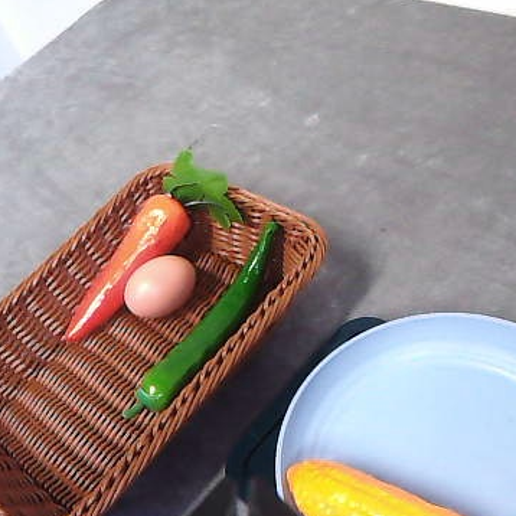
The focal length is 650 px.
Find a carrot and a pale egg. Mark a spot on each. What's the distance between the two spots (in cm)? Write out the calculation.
Carrot: at (124, 265), depth ≈ 50.7 cm
Pale egg: at (160, 286), depth ≈ 49.0 cm
Difference across the image ≈ 3.5 cm
Depth difference = 50.7 - 49.0 = 1.7 cm
Straight-line distance = √(difference across the image² + depth difference²) = √(3.5² + 1.7²) = 3.9 cm
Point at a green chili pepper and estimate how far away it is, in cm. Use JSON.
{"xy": [206, 326], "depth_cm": 46.5}
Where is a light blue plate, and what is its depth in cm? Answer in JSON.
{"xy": [474, 408], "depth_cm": 41.0}
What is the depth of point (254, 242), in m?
0.507
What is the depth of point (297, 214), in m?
0.470
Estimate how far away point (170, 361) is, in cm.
45.0
